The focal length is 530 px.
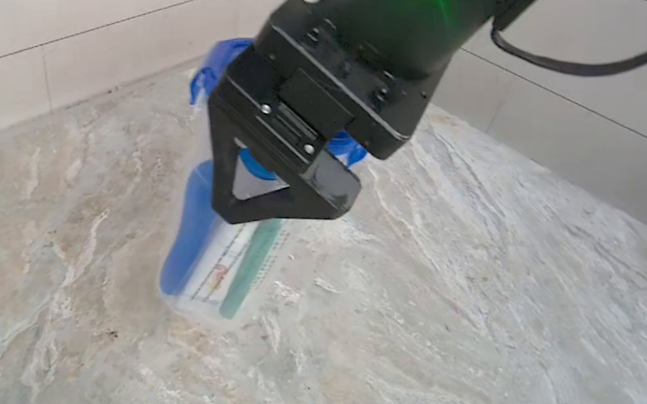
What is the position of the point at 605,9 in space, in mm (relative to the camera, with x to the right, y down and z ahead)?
(291, -200, 661)

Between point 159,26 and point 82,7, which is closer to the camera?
point 82,7

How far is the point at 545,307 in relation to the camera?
21.18 inches

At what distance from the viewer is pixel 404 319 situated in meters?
0.483

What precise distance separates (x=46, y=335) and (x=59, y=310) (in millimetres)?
23

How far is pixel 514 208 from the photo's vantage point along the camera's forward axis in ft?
2.048

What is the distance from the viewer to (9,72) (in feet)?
1.736

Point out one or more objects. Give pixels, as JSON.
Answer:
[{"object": "blue-lidded clear case", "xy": [204, 257]}]

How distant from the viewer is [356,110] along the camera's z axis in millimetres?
212

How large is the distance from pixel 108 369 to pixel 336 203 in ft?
0.813

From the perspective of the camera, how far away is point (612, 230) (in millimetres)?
638

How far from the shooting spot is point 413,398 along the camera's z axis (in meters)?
0.437

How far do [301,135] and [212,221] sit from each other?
7.1 cm

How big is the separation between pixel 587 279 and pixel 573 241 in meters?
0.046

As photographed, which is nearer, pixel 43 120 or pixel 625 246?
pixel 43 120

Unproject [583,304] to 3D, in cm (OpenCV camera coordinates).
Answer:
(21.8, 8.2, 55.3)

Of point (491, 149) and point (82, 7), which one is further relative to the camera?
point (491, 149)

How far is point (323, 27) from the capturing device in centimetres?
21.9
